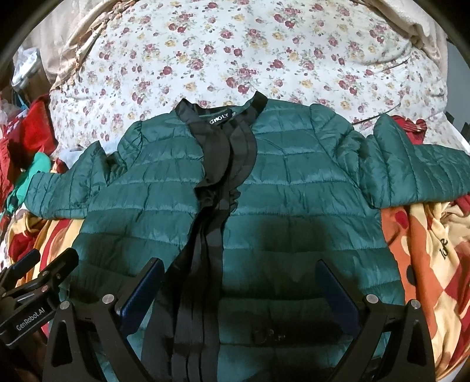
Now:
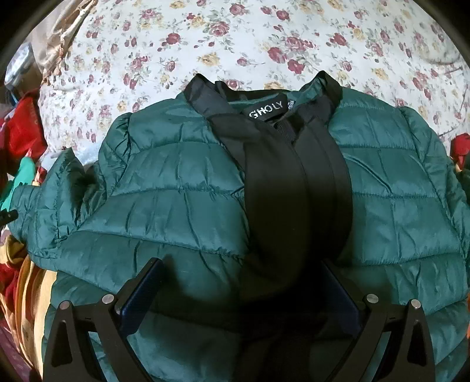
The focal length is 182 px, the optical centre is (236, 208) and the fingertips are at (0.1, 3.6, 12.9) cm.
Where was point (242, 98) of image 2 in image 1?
[206, 113]
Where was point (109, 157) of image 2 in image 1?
[127, 148]
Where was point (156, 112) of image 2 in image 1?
[159, 121]
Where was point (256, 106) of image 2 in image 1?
[213, 117]
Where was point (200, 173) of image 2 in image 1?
[183, 151]
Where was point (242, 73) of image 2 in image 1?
[210, 96]
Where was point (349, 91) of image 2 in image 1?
[272, 101]
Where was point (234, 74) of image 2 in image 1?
[205, 97]
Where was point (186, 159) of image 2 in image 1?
[176, 145]
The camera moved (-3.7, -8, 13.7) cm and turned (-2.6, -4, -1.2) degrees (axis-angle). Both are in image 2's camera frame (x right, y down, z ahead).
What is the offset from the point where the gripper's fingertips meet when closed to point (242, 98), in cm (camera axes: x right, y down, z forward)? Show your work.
In image 1: (206, 113)
Lens distortion: too large to triangulate
Depth by eye: about 16.3 cm
Right of the camera: about 0.6 cm
Down from the camera: about -11.4 cm
Offset = (right, down, depth) - fingertips = (0.6, -11.4, 16.3) - (0.1, 3.6, 12.9) = (0.5, -15.0, 3.4) cm
Between the fingers? no
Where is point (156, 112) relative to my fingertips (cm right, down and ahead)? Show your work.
In image 1: (159, 121)
Lens distortion: too large to triangulate
Depth by eye: about 17.5 cm
Right of the camera: about -9.4 cm
Down from the camera: about -11.1 cm
Offset = (right, down, depth) - fingertips = (-9.4, -11.1, 17.5) - (0.1, 3.6, 12.9) = (-9.5, -14.7, 4.6) cm
Between the fingers? no
